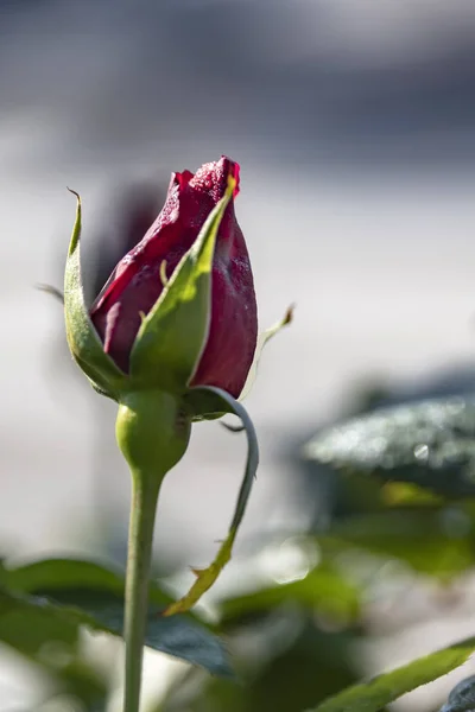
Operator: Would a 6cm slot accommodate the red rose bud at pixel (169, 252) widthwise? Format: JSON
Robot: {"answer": true}
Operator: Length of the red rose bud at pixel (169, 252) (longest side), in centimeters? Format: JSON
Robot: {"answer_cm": 3.7}
